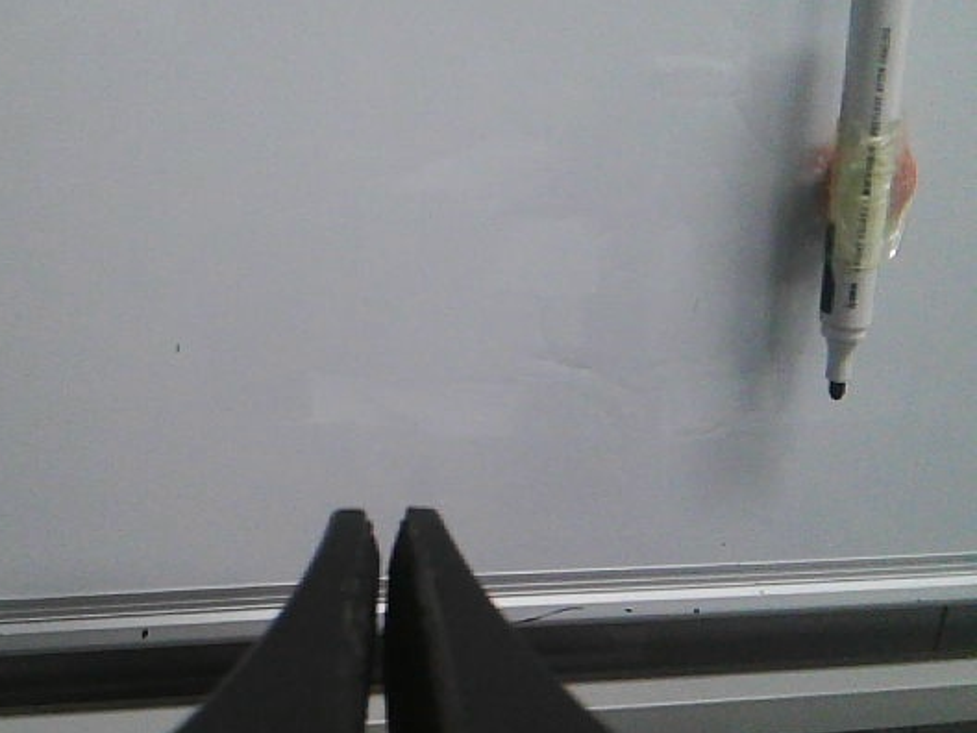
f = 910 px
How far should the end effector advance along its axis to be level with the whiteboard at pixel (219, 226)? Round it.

That'd be 6 in.

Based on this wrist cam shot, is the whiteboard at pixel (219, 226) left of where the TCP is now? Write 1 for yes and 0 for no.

1

